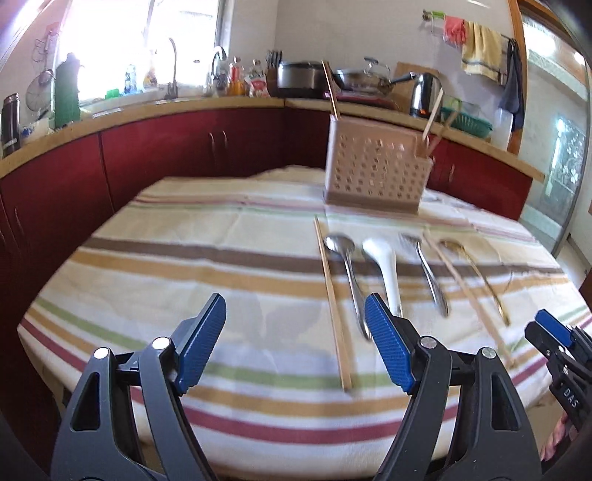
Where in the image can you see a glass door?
[555,147]

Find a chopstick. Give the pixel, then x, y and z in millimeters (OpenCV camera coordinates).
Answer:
(333, 296), at (36, 55, 213)

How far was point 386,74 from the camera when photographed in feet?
2.630

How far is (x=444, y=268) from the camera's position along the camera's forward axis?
257 mm

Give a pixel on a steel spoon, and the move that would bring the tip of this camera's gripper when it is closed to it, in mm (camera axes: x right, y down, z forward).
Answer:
(347,269), offset (57, -1, 112)

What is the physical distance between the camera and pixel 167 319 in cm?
17.2

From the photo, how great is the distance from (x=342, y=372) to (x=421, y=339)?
0.323 ft

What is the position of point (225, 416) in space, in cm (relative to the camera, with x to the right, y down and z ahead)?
(-4.7, 11.8, 11.2)

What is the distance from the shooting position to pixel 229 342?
0.535 feet

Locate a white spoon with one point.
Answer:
(387, 266)

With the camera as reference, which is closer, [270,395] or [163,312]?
[270,395]

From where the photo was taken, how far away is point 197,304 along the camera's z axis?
19.0 centimetres

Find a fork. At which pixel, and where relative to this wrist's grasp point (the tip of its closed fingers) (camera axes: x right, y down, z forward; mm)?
(429, 273), offset (163, 8, 111)

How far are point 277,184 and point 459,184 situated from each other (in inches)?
26.59

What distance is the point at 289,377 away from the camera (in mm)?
143

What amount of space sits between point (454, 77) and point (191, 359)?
154.0cm

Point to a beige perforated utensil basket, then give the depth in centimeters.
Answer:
[376, 173], 35.0 centimeters

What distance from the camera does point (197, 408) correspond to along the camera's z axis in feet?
0.369

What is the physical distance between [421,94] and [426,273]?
2.846 feet

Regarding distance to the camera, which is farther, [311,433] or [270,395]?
[270,395]

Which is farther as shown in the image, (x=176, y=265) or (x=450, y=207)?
(x=450, y=207)

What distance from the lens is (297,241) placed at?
0.945 ft

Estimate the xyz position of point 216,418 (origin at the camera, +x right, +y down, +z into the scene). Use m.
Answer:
(-0.053, 0.119, 0.109)
